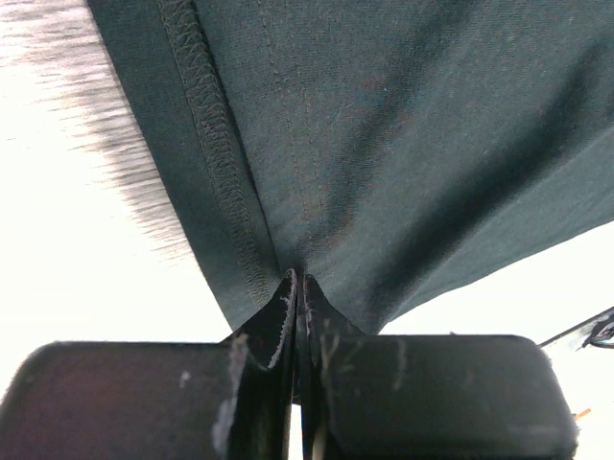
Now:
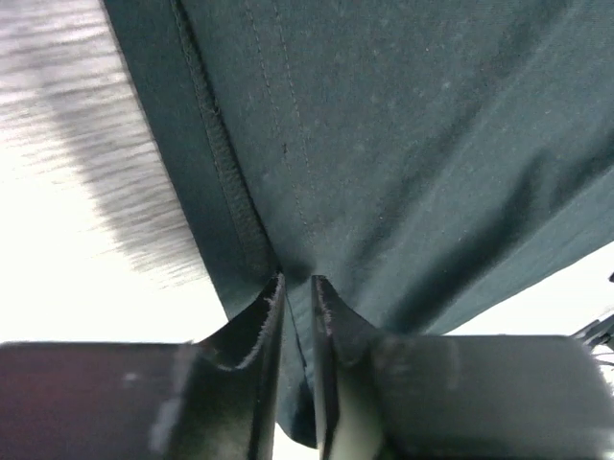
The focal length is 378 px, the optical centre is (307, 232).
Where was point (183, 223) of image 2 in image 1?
[98, 41]
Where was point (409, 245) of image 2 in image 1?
[421, 149]
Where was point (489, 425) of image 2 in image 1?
on the gripper
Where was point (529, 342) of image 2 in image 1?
on the gripper
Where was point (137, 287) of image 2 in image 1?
[40, 140]
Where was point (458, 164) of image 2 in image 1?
[493, 26]
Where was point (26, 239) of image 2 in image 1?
out of view
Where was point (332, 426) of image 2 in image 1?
on the gripper
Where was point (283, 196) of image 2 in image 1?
[247, 26]
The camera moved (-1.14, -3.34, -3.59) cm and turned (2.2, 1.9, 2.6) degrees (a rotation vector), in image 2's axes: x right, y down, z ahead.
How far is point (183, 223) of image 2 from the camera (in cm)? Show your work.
Match in image 1: (98, 41)
Lens distortion: small
With the camera's turn undone = (98, 41) rotated by (-2.2, -1.9, -2.6) degrees = (77, 65)
Disparity in y = 65 - 223 = -158 px
Pixels from centre = 65 - 232 = -167 px
Depth = (focal length × move down - pixels from centre × move ahead) / disparity = (378 × (-3.34) - (-167) × (-3.59)) / (-158) = (-1262.52 - 599.53) / (-158) = -1862.05 / (-158) = 11.8 cm
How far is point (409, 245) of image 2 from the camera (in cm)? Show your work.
Match in image 1: (421, 149)
Lens distortion: small
With the camera's turn undone = (421, 149) rotated by (-2.2, -1.9, -2.6) degrees = (403, 160)
Disparity in y = 160 - 245 = -85 px
Pixels from centre = 160 - 232 = -72 px
Depth = (focal length × move down - pixels from centre × move ahead) / disparity = (378 × (-3.34) - (-72) × (-3.59)) / (-85) = (-1262.52 - 258.48) / (-85) = -1521 / (-85) = 17.9 cm
